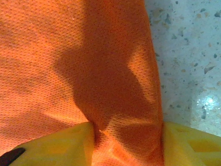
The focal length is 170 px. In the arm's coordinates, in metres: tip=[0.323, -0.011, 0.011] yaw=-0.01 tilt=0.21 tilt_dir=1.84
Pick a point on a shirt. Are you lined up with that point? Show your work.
Shirt: at (132, 50)
Spot straight below the gripper: (127, 130)
Gap right in the image ≈ 0.004 m
Gap up in the image ≈ 0.046 m
Image right, in the arm's axes = (cos(yaw), sin(yaw)) = (cos(-0.01), sin(-0.01)) = (1.000, -0.010)
Image up, in the arm's axes = (-sin(yaw), cos(yaw)) = (0.010, 1.000)
Move = gap right · image right + gap up · image up = 0.004 · (1.000, -0.010) + 0.046 · (0.010, 1.000) = (0.004, 0.046) m
Target = tip + move = (0.323, -0.011) + (0.004, 0.046) = (0.327, 0.035) m
Distance to move = √(0.004² + 0.046²) = 0.046 m
Lined up (within 0.02 m)? 0.046 ≥ 0.02, so no
